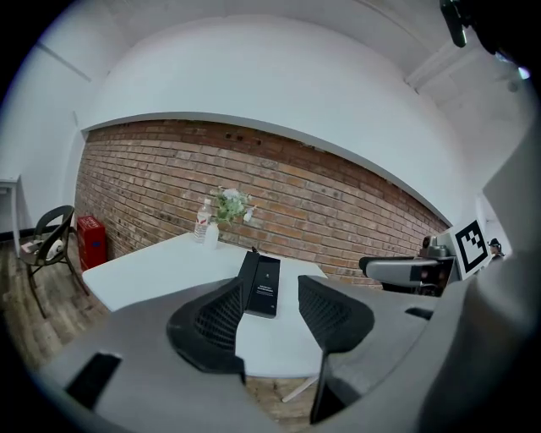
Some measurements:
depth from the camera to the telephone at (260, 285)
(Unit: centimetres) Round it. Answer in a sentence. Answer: In camera coordinates, the telephone at (260, 285) has a depth of 33 cm.
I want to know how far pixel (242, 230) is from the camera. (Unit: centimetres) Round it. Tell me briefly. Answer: Looking through the camera, pixel (242, 230) is about 73 cm away.
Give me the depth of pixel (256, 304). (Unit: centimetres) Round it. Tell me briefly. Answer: Pixel (256, 304) sits 28 cm from the camera.
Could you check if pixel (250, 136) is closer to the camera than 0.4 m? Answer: no
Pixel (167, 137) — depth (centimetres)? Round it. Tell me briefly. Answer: Pixel (167, 137) lies at roughly 67 cm from the camera.
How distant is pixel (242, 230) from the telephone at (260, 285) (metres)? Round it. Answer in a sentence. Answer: distance from the telephone at (260, 285) to pixel (242, 230) is roughly 0.44 m
